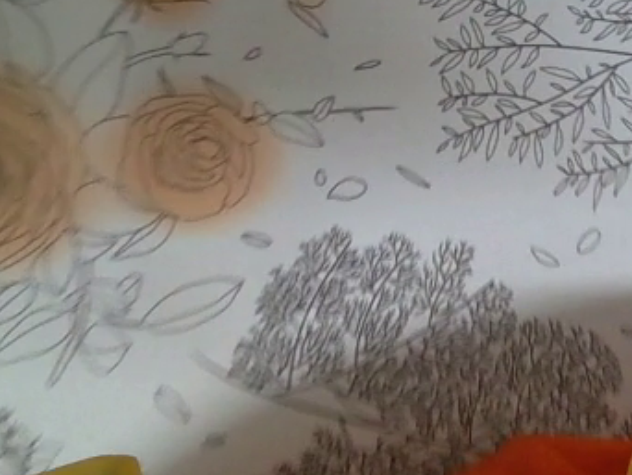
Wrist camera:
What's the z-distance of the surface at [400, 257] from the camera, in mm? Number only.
158
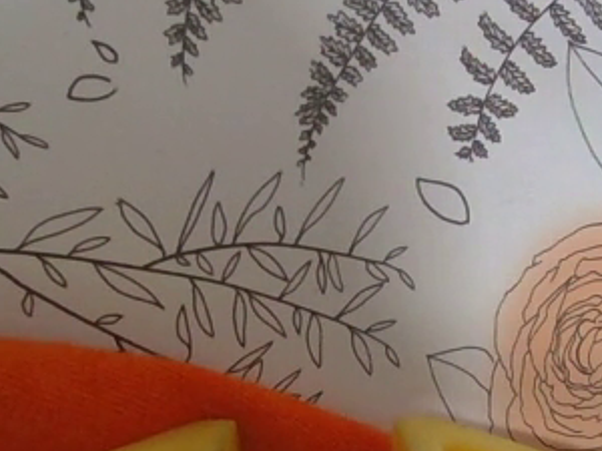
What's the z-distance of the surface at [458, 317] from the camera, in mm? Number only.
105
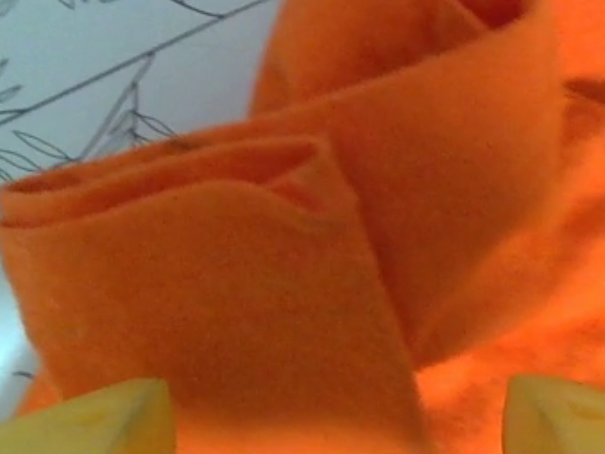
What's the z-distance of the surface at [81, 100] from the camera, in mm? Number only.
123
